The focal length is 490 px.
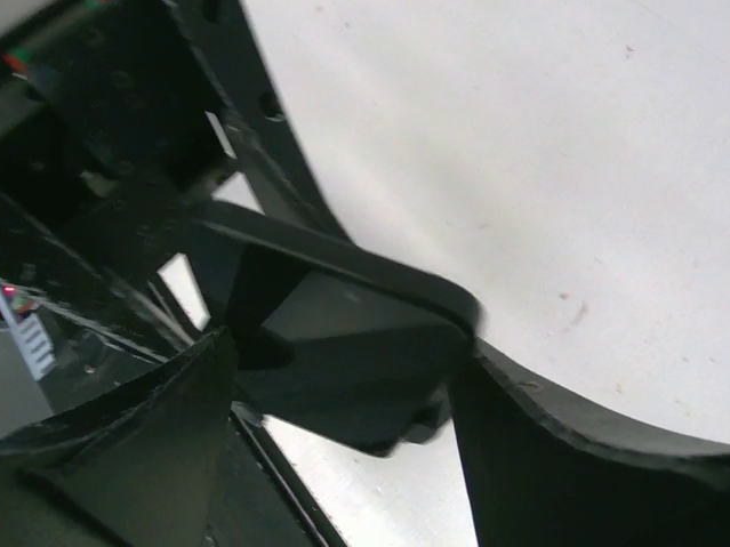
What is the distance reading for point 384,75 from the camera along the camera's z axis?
428 mm

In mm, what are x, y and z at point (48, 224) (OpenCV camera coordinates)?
(-103, -16, 156)

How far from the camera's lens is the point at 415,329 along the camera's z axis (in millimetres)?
110

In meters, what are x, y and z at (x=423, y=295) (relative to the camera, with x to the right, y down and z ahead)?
(0.012, 0.005, 0.105)

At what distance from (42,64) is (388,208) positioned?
29.3cm

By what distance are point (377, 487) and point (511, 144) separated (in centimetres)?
27.9

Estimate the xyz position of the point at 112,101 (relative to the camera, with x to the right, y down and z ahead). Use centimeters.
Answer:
(-7.4, -5.1, 14.2)

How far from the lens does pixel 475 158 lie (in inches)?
15.56

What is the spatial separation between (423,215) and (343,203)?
0.219ft

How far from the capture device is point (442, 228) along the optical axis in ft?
1.27

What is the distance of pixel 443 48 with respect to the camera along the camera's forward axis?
42.3cm

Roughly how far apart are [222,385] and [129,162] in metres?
0.08

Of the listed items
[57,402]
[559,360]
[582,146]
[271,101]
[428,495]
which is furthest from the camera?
[57,402]

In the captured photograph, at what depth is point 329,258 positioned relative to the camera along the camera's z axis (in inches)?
4.25

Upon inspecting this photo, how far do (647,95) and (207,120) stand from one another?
354 millimetres

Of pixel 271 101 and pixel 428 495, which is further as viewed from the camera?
pixel 271 101

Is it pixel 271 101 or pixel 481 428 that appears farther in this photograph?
pixel 271 101

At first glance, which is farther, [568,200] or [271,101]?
[568,200]

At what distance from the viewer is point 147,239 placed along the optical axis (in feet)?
0.59

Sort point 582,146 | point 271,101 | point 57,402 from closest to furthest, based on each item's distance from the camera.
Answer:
point 271,101, point 582,146, point 57,402

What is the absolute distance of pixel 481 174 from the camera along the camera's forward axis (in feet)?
1.28

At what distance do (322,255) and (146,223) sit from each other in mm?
99

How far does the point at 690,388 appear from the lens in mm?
330
